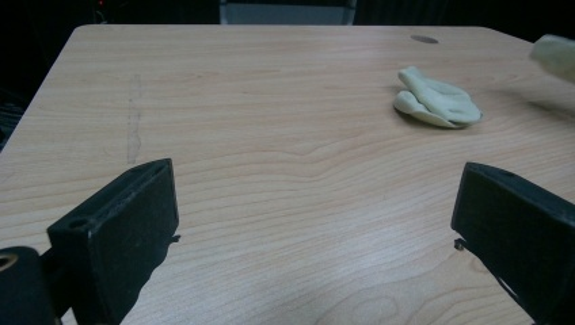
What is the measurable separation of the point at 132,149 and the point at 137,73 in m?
0.140

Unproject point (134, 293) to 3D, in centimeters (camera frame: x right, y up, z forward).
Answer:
(-3.5, -3.0, 6.7)

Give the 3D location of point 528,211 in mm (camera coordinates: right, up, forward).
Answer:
(55, -11, 67)

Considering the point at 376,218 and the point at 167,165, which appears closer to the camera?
the point at 167,165

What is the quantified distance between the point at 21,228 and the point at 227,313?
121 millimetres

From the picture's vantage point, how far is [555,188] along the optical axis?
222 mm

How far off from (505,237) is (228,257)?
120 millimetres

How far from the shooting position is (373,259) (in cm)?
16.0

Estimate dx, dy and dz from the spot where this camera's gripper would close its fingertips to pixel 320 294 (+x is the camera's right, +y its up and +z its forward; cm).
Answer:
(0.6, -5.6, 2.8)

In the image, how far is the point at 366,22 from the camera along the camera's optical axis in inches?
53.64

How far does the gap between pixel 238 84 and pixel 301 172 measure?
0.151m

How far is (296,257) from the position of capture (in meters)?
0.156

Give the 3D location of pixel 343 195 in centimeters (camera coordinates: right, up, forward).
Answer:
(3.7, -2.2, 19.7)

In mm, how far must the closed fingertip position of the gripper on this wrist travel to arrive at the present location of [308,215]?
71

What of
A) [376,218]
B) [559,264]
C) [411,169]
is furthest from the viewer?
[411,169]

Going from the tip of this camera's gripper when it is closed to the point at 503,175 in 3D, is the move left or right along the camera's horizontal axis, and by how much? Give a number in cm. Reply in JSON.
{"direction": "right", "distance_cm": 4.8}

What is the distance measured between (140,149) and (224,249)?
0.109 m

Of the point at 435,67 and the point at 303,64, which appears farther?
the point at 435,67

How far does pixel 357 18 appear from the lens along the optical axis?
134.2cm

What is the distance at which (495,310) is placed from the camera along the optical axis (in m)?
0.143

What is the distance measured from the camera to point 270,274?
5.80 inches

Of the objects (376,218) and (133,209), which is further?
(376,218)

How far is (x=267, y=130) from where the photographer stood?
9.84 inches

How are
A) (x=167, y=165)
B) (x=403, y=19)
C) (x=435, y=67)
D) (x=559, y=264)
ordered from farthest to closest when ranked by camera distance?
(x=403, y=19) → (x=435, y=67) → (x=167, y=165) → (x=559, y=264)

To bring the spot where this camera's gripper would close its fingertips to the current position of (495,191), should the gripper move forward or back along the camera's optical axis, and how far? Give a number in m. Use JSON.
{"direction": "back", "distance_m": 0.038}

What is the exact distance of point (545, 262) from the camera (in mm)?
63

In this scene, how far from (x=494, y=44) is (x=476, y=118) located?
0.407 m
